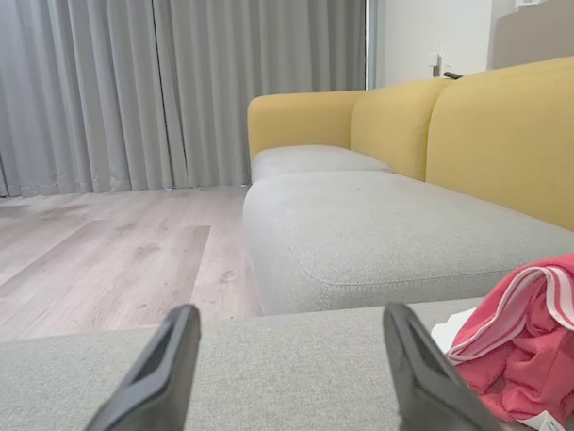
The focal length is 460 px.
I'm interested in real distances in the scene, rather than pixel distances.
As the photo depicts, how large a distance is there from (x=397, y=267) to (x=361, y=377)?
1.268ft

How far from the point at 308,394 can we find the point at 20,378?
0.24 meters

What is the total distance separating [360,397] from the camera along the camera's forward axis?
307 millimetres

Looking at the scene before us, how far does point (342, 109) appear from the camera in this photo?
288.3 cm

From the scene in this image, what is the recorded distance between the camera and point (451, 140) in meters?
1.55

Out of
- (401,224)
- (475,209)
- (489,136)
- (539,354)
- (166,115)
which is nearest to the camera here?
(539,354)

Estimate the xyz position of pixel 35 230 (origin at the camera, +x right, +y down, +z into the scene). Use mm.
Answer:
(-1363, 82, 2502)

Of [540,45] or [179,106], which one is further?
[179,106]

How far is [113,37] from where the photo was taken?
3514 mm

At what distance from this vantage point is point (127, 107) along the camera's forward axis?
360.5cm

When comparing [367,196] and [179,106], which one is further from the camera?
[179,106]

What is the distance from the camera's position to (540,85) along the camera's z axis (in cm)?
110.5

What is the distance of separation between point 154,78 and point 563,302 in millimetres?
3680

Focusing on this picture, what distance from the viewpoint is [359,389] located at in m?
0.32

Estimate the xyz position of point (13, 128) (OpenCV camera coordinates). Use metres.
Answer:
(-2.044, -0.645, 3.544)

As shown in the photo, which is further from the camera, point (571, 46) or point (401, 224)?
point (571, 46)

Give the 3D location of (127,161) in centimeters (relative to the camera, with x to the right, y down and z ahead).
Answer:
(-123.2, -40.9, 367.0)

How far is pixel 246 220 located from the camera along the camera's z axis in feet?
4.78

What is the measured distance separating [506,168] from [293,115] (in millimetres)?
1868

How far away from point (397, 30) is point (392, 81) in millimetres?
292

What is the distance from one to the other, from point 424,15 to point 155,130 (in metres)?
2.08

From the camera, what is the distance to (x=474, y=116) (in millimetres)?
1386

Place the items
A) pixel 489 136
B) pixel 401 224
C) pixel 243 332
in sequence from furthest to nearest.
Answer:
1. pixel 489 136
2. pixel 401 224
3. pixel 243 332
